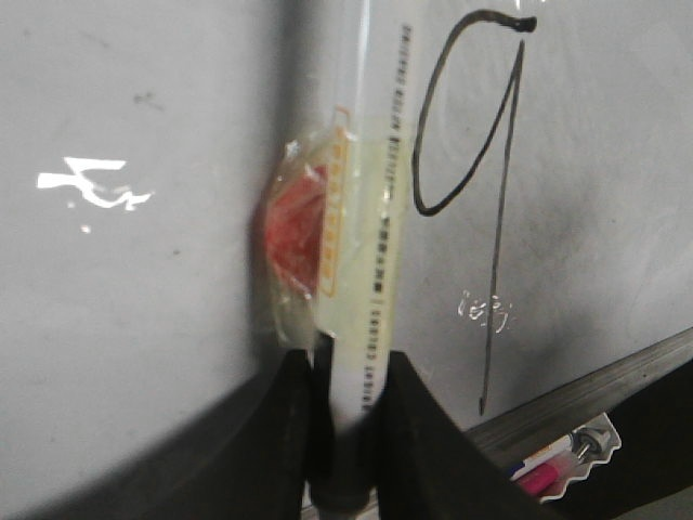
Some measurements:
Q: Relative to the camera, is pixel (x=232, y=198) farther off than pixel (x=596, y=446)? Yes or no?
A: no
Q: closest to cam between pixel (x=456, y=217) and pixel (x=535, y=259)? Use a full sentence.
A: Weighing pixel (x=456, y=217) against pixel (x=535, y=259) for camera distance, the nearer is pixel (x=456, y=217).
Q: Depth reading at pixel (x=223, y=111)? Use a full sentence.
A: The camera is separated from pixel (x=223, y=111) by 104mm.
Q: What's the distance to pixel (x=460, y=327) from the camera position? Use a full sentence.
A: Pixel (x=460, y=327) appears at a camera distance of 171mm.
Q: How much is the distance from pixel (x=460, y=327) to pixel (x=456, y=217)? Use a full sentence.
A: From pixel (x=460, y=327) to pixel (x=456, y=217) it is 37mm.
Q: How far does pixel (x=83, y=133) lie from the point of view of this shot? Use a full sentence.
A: Pixel (x=83, y=133) appears at a camera distance of 89mm.
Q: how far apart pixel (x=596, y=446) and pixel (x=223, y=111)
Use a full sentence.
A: The Euclidean distance from pixel (x=596, y=446) to pixel (x=223, y=111) measures 500mm.
